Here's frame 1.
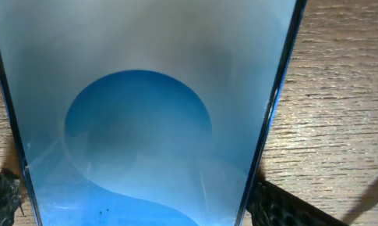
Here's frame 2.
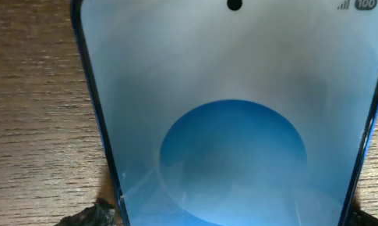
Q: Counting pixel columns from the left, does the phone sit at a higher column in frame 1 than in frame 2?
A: No
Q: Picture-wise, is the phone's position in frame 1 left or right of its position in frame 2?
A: Left
